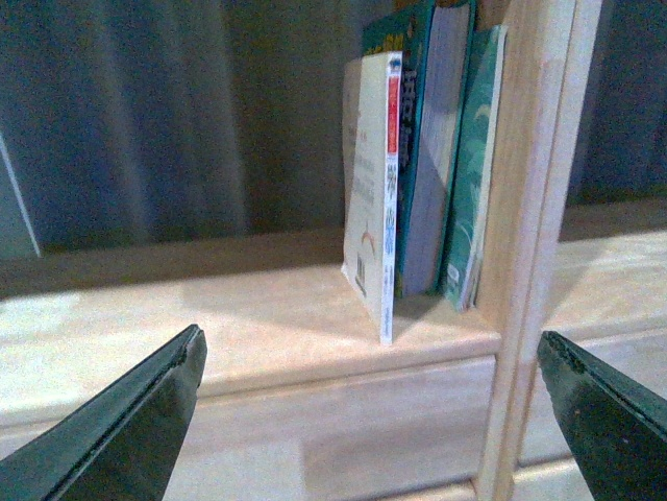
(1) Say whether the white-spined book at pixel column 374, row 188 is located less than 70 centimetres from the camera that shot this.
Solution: Yes.
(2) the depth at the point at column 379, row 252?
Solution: Approximately 29.6 centimetres.
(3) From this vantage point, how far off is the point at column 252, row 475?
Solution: Roughly 33.0 centimetres.
